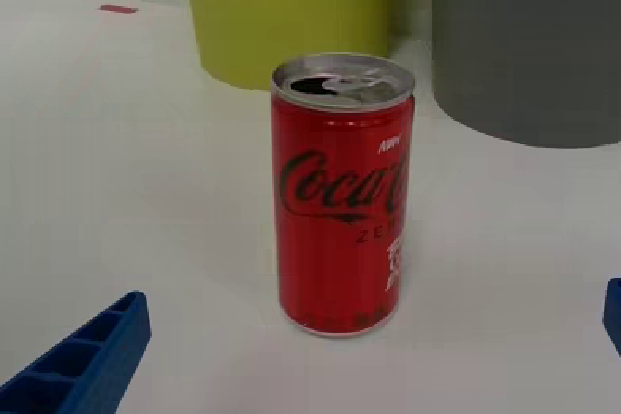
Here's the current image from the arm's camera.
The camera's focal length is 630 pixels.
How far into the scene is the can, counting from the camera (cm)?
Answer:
21.7 cm
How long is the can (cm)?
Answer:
11.1 cm
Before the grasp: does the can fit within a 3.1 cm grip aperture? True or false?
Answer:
False
